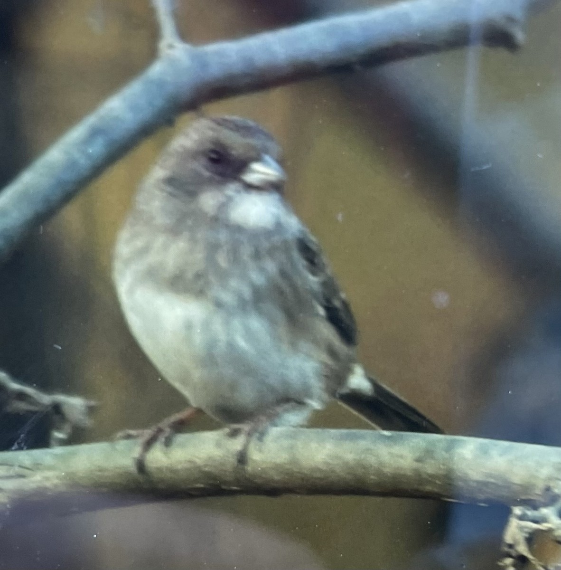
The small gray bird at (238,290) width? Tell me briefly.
Probably around 5.3 centimeters.
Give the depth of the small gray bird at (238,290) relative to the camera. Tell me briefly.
Depth: 27.1 centimeters.
